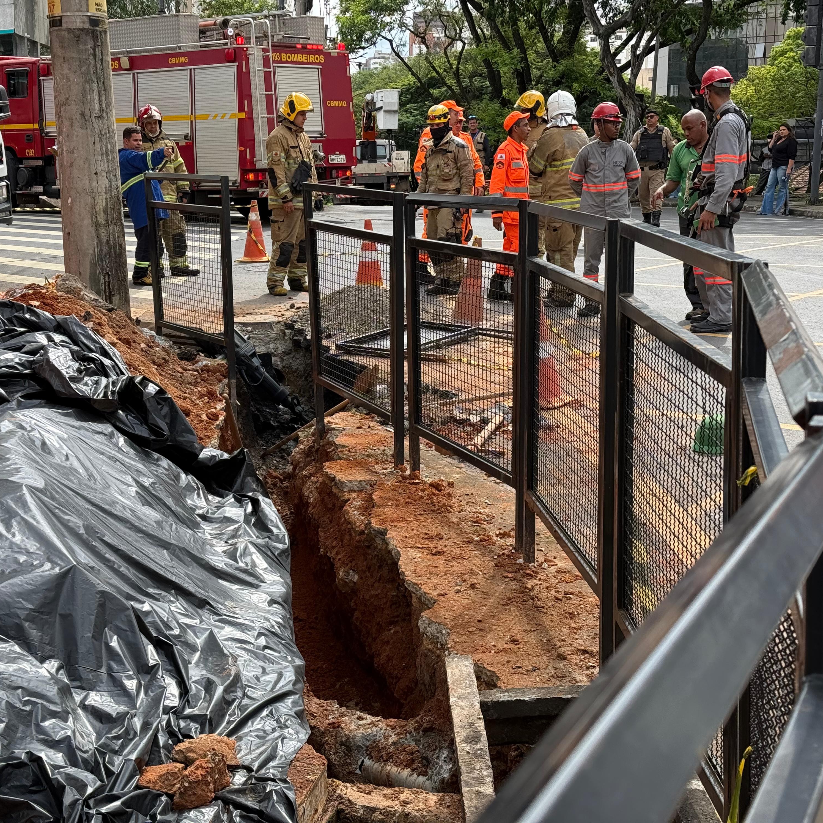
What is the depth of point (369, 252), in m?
6.027
